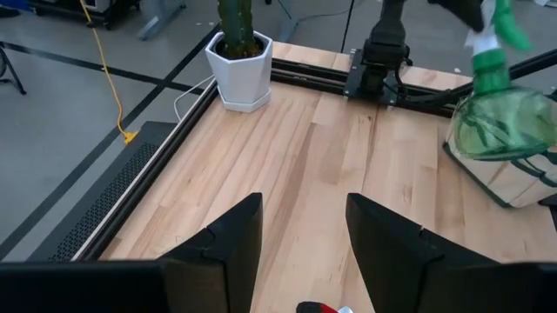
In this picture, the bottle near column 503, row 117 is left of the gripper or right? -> Right.
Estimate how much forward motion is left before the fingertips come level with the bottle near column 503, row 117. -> 199 mm.
